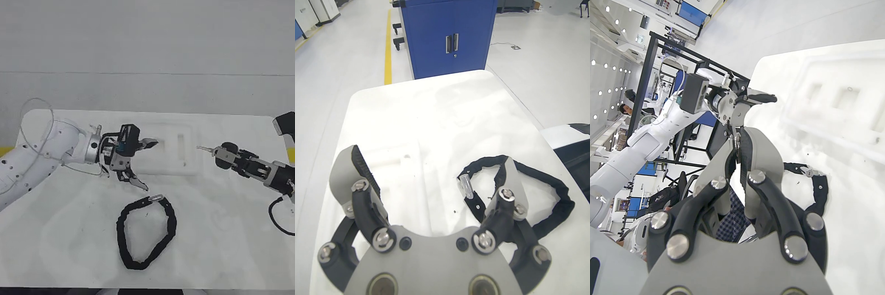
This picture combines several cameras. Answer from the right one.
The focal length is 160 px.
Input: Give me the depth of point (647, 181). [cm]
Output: Around 423.5cm.
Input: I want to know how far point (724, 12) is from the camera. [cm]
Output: 336.1cm.
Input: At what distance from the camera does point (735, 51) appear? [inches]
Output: Somewhere near 97.4in.
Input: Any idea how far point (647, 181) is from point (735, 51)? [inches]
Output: They're about 152.7in apart.
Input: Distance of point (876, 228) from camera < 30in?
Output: Yep
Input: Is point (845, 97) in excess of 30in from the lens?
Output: Nope
